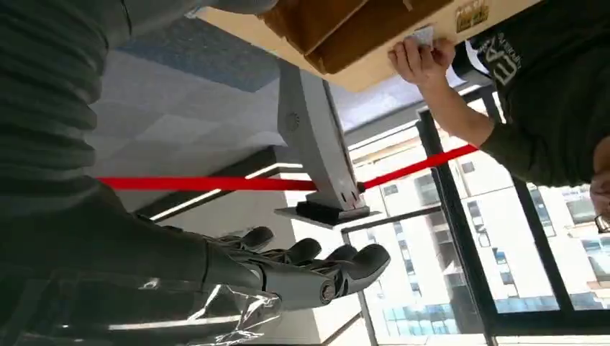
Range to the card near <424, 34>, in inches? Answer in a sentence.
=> The card near <424, 34> is at a depth of 21.7 inches.
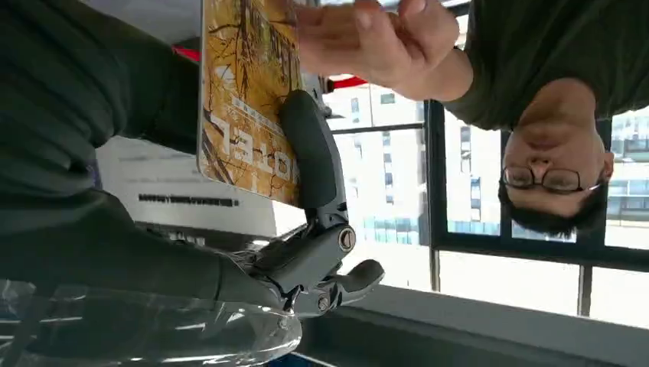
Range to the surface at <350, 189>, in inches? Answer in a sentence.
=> The surface at <350, 189> is at a depth of 150.4 inches.
